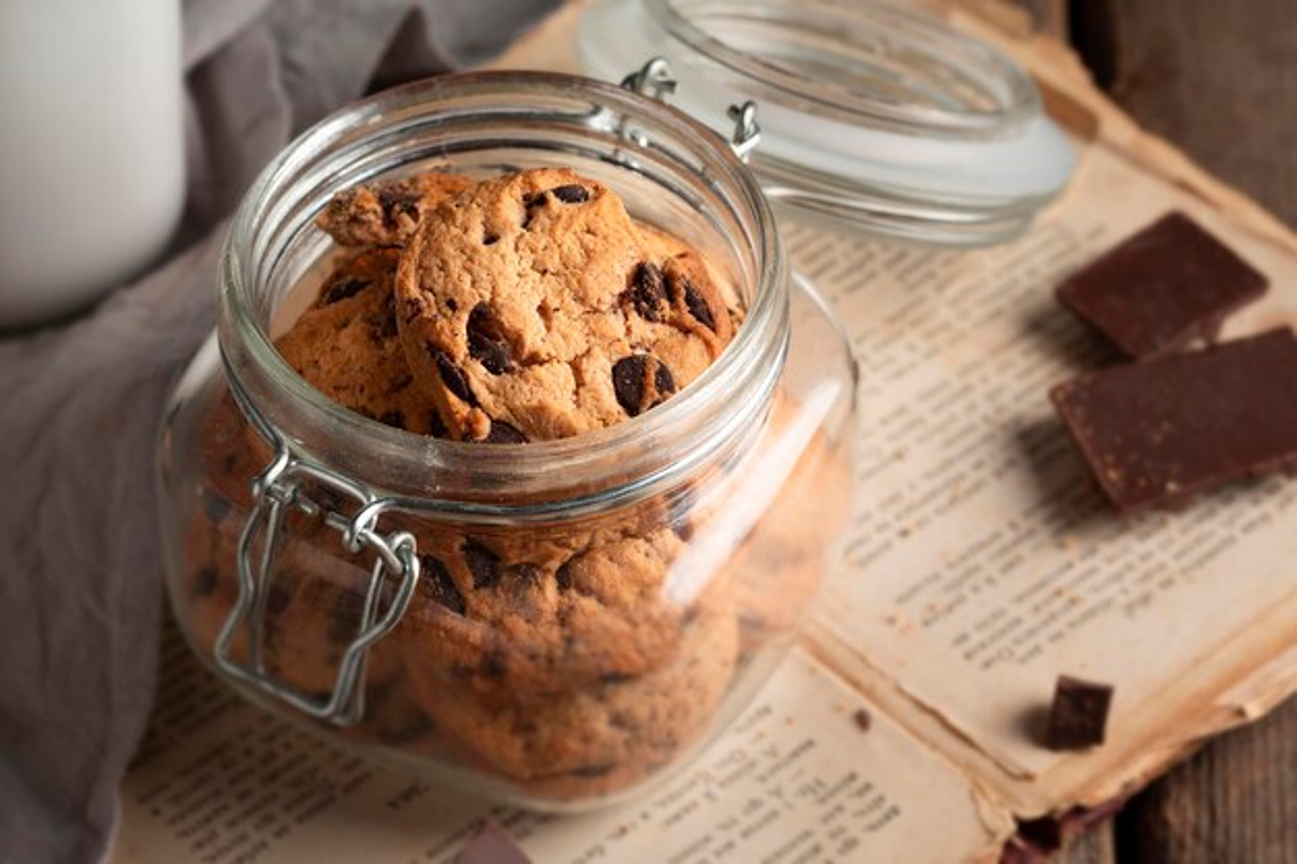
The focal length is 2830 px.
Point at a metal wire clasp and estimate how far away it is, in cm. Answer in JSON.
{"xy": [262, 572], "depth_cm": 52.8}
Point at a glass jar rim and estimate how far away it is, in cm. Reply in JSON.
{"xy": [525, 456], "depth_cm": 48.4}
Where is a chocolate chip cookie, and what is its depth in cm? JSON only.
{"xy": [550, 309], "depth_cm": 50.1}
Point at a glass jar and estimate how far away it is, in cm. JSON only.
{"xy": [508, 539], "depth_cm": 50.2}
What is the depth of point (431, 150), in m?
0.55
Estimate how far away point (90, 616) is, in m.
0.58
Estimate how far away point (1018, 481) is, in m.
0.63
